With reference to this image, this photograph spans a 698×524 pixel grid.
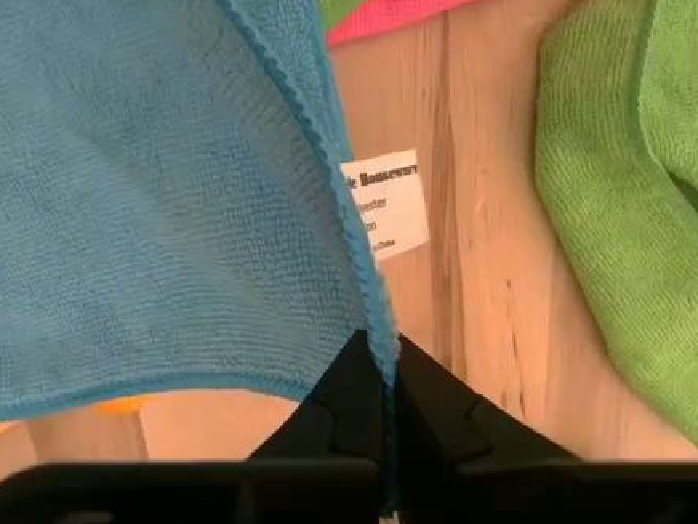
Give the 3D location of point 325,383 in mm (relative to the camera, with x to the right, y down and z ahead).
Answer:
(-4, 18, 78)

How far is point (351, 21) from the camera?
0.176 m

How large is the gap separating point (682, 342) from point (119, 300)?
0.764 feet

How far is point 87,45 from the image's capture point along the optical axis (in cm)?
15.6

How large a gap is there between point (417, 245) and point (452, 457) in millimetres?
157

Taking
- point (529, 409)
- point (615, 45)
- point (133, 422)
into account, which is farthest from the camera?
point (529, 409)

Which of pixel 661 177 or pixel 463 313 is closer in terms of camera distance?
pixel 661 177

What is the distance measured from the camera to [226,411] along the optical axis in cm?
22.1

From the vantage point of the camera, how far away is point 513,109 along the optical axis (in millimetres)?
205

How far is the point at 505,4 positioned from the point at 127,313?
17.4 cm

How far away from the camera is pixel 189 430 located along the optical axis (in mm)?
221

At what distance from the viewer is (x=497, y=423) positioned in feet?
0.219

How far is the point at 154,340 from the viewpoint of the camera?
164mm

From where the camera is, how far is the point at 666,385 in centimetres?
23.9

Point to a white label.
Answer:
(385, 204)

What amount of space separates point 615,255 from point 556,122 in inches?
2.45

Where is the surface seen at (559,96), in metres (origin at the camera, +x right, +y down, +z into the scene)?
(0.078, -0.061, 0.193)

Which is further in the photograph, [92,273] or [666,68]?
[666,68]
